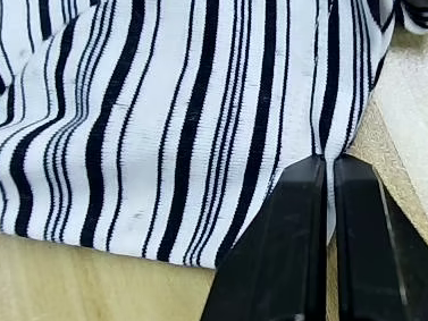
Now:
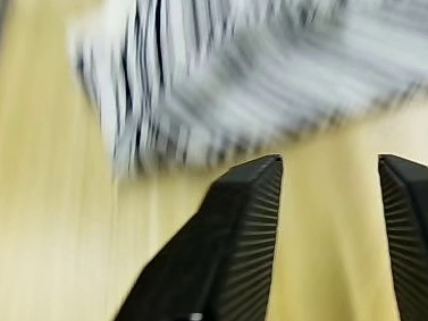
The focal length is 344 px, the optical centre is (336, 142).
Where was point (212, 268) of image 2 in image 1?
on the gripper
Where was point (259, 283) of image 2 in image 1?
on the gripper
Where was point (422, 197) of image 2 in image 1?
on the gripper
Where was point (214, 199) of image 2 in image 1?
on the gripper
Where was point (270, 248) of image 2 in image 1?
on the gripper
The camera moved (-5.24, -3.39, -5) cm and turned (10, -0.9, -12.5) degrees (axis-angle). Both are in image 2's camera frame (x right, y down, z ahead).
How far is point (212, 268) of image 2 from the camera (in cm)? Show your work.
Match in image 1: it moves with the camera, so can't triangulate
Depth by eye ≈ 5.8 cm
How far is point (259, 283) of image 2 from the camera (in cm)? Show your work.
Match in image 1: it moves with the camera, so can't triangulate
Depth by eye ≈ 7.3 cm
